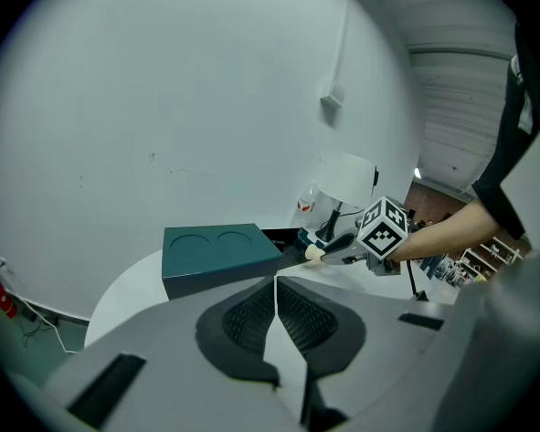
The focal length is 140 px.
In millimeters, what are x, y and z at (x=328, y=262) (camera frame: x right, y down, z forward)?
(139, 113, 307)

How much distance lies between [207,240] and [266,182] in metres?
0.274

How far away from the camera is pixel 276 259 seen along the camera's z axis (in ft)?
0.992

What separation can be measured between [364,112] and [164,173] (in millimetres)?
885

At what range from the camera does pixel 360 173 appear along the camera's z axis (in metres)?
0.416

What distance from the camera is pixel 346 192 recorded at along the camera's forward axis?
0.436m

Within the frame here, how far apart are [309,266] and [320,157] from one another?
417 millimetres

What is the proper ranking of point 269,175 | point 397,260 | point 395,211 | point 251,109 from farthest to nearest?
point 269,175
point 251,109
point 397,260
point 395,211

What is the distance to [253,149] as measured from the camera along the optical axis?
393mm

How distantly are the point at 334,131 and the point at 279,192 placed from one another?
0.356 meters

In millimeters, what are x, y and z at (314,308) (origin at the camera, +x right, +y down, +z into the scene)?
(25, 53, 69)

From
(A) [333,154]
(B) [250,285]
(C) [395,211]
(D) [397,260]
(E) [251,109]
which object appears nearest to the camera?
(B) [250,285]

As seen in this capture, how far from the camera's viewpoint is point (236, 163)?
0.392 m

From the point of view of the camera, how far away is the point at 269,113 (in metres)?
0.360

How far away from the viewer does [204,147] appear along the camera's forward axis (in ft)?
1.095

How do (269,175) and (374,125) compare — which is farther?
(374,125)

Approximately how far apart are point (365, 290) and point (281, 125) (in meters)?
0.575

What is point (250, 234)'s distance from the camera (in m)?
0.356

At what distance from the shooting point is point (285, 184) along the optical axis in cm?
49.8

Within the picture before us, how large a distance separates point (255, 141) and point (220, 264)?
1.152 ft

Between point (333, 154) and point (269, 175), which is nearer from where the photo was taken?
point (269, 175)

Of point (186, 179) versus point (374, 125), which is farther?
point (374, 125)

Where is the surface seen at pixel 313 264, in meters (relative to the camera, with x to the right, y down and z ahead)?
(0.136, 0.153, 0.409)
